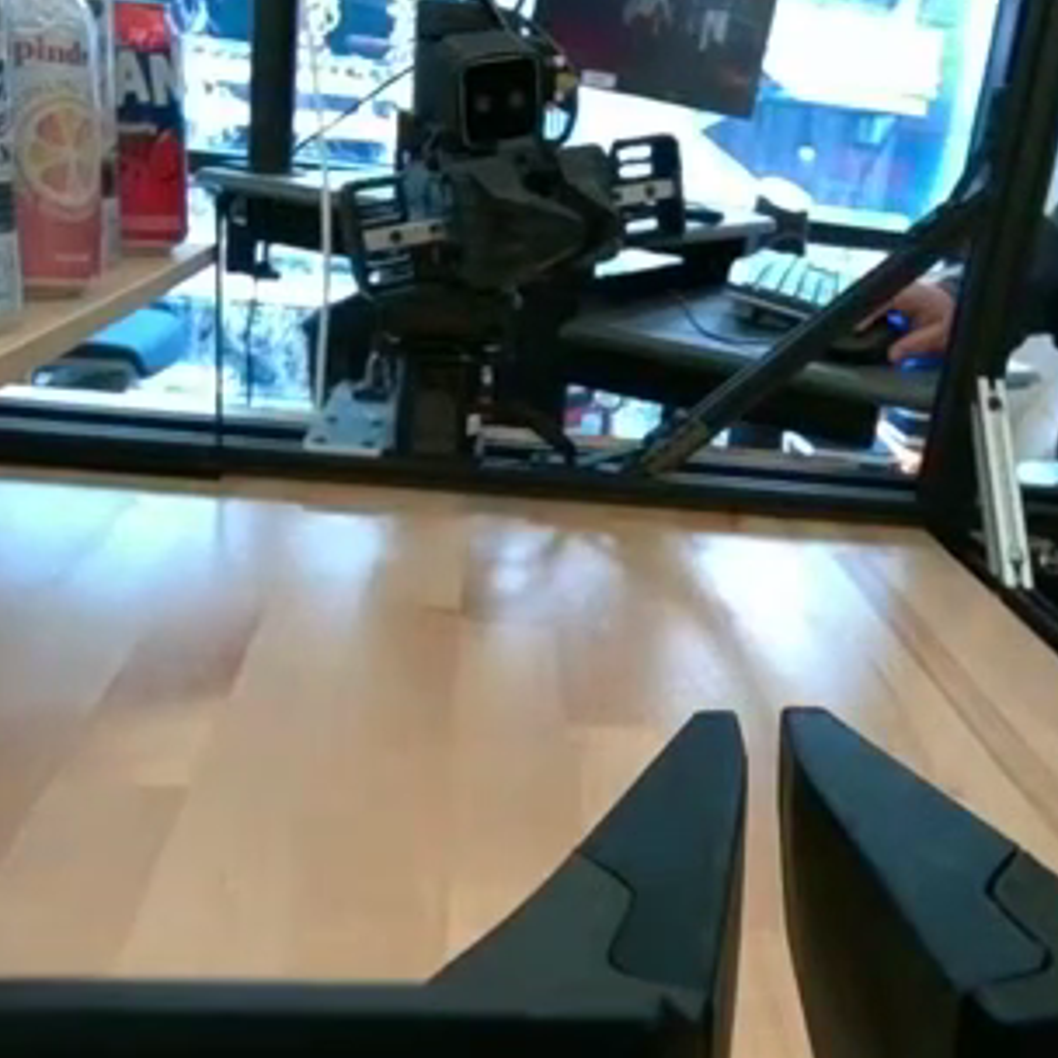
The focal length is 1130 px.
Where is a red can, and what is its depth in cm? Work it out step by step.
Position in the image: (154, 130)
Edges: (146, 0), (155, 244)
Apparent size = sqrt((155 - 146)^2 + (244 - 0)^2) = 244 px
Actual size: about 11.7 cm
Distance from the camera = focal length * actual size / apparent size = 1130 * 11.7 / 244 = 54.2 cm
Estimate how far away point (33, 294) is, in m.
0.445
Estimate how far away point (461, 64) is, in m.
0.547
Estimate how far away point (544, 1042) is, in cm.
3.5
